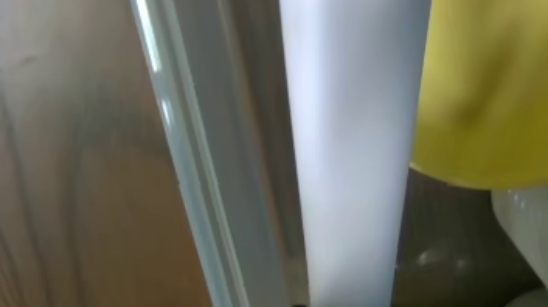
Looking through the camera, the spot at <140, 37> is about 0.20 m away.
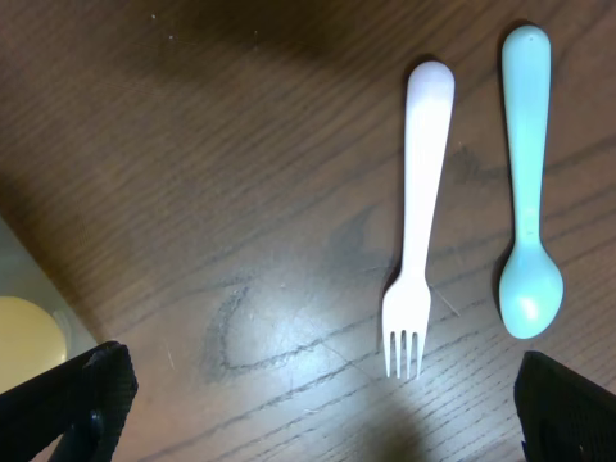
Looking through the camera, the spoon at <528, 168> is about 0.20 m away.
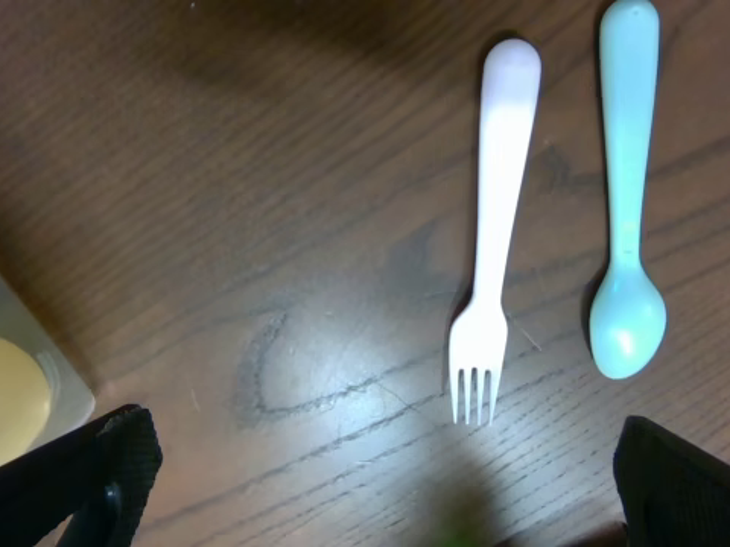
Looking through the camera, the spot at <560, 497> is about 0.25 m away.
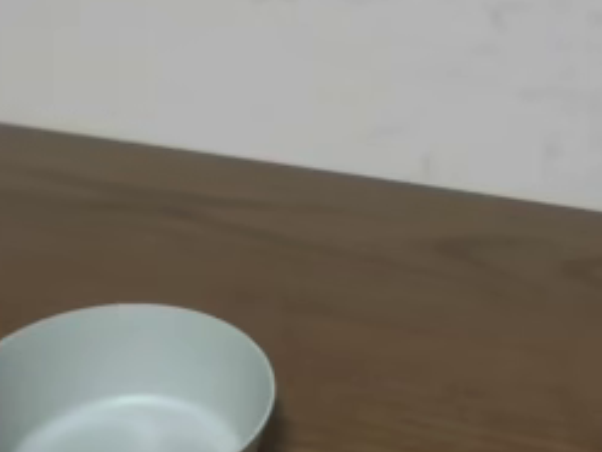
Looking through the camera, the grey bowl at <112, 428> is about 0.36 m away.
